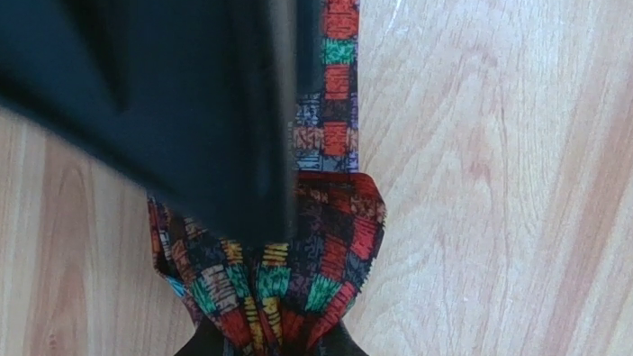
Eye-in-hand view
Question: Does the fabric at pixel x=275, y=290 lie closer than 2 cm to the tips of the claw?
[1] Yes
[2] No
Answer: 2

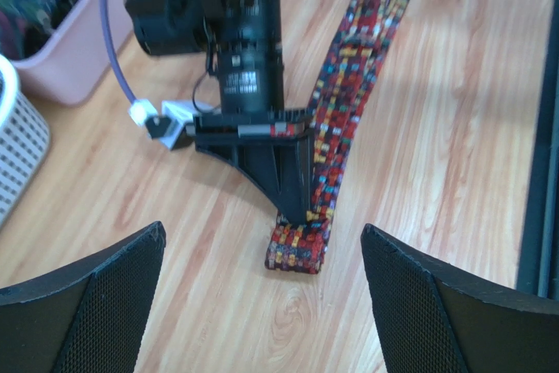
Question: Does the fabric at pixel x=373, y=17 lie closer than 90 cm to the tips of the claw?
[1] No
[2] Yes
Answer: 2

